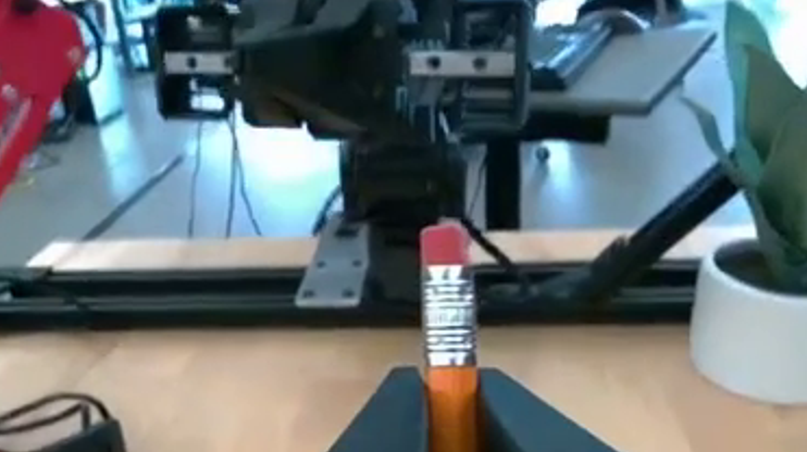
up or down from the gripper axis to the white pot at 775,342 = Down
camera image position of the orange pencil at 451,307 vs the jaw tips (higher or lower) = Higher
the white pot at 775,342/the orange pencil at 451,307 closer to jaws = The orange pencil
